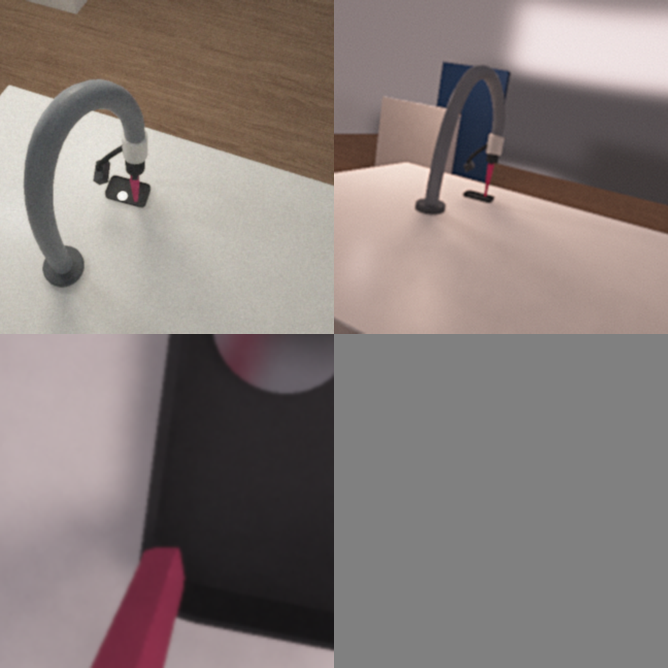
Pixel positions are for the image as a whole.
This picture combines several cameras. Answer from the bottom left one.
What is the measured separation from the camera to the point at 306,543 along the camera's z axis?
122 mm

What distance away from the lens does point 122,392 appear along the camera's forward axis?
4.53 inches

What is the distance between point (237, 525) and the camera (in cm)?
12.3

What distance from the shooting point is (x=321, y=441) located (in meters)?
0.108

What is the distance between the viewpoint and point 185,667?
0.156 m

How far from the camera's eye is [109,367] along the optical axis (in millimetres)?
113
